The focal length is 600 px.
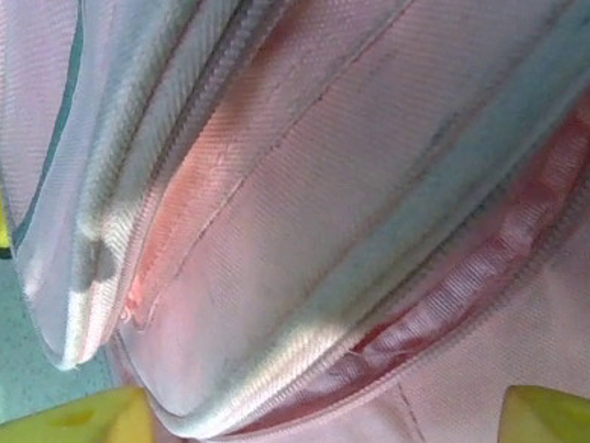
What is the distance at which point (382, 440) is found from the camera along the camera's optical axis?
5.55 inches

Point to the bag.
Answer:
[436,161]

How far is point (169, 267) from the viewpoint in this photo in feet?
0.46

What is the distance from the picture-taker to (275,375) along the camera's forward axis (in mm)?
126

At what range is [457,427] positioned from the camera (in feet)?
0.42

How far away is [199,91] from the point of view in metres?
0.10

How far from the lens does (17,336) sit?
454 mm

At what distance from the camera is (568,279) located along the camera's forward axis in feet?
0.37

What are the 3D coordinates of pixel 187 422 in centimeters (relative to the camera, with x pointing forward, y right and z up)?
(15.0, -2.7, -5.0)

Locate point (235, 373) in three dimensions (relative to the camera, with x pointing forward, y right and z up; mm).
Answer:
(132, -13, -33)

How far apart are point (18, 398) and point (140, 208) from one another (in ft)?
1.31

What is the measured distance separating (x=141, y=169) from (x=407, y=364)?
0.238 feet

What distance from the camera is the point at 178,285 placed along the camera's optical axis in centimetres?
14.2
